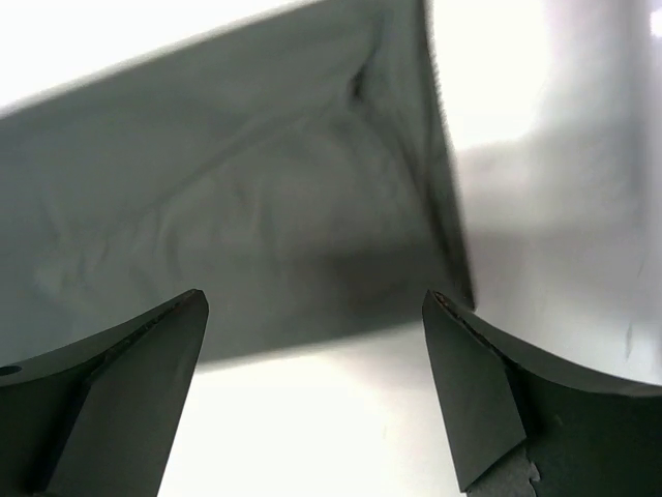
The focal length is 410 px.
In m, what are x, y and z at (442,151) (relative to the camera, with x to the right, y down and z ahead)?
(0.053, -0.049, 0.194)

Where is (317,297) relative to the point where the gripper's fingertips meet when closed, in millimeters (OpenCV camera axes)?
(-2, 8, 87)

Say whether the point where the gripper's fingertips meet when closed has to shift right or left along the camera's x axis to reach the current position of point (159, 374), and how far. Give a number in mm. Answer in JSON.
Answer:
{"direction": "left", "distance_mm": 40}

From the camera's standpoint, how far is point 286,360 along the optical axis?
0.838 ft

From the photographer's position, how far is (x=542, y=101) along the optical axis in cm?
17.6

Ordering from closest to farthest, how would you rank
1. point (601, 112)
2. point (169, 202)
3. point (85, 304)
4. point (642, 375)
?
1. point (601, 112)
2. point (642, 375)
3. point (169, 202)
4. point (85, 304)

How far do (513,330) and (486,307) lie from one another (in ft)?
0.06

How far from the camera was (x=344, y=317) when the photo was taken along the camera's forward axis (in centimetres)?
23.5

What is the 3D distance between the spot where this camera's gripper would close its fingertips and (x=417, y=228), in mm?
83

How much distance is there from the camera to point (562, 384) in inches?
2.64

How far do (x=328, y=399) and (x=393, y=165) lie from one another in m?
0.15

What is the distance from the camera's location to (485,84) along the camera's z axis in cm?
18.1

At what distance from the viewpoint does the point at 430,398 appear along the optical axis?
0.23m

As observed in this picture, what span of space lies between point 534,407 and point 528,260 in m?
0.14

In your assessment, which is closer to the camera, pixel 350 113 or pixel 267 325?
pixel 350 113

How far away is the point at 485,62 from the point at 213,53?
137mm

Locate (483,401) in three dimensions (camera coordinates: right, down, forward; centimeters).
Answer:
(3.5, 3.4, 9.2)

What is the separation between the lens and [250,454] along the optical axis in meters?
0.29

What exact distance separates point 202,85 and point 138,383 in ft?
0.57

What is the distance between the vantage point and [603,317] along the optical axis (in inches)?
7.65

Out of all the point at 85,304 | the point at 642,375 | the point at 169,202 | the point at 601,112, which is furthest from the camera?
the point at 85,304

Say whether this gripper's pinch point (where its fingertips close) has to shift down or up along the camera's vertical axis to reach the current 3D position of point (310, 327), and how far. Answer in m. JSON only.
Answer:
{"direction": "down", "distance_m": 0.027}

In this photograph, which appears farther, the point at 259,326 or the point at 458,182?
the point at 259,326

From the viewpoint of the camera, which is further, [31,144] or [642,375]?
[31,144]

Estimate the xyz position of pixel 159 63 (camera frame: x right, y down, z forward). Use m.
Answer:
(-0.095, -0.106, 0.223)

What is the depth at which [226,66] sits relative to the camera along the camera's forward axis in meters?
0.21

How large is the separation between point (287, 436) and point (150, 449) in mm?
184
